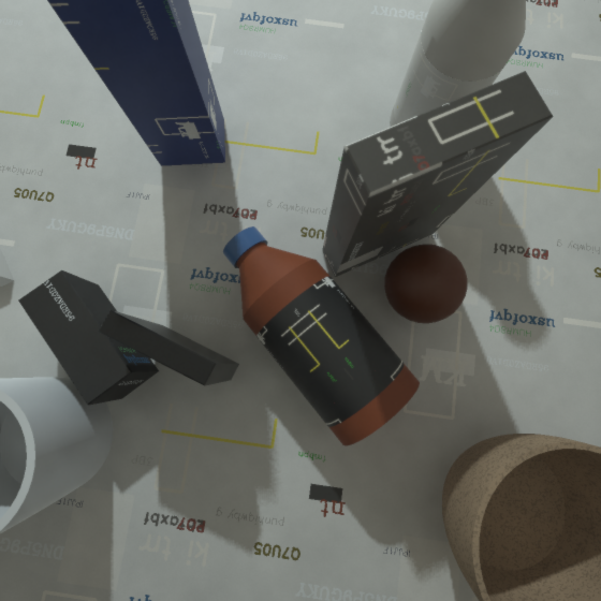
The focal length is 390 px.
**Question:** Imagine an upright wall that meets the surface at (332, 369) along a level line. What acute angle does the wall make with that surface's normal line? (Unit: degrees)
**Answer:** About 16°

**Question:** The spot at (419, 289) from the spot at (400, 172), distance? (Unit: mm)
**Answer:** About 111 millimeters

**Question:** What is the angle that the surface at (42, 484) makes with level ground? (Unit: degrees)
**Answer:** About 90°

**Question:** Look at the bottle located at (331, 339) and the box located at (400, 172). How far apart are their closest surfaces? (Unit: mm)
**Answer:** About 10 millimeters

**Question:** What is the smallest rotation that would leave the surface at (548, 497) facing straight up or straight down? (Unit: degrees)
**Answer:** About 0°

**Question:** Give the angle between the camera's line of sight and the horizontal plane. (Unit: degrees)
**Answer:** About 81°

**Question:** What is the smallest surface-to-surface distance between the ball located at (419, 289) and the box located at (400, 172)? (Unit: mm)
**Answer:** About 7 millimeters

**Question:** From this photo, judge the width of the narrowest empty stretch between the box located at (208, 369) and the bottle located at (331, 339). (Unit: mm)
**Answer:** About 24 millimeters

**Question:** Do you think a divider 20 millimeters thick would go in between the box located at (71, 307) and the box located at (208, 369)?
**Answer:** Nope

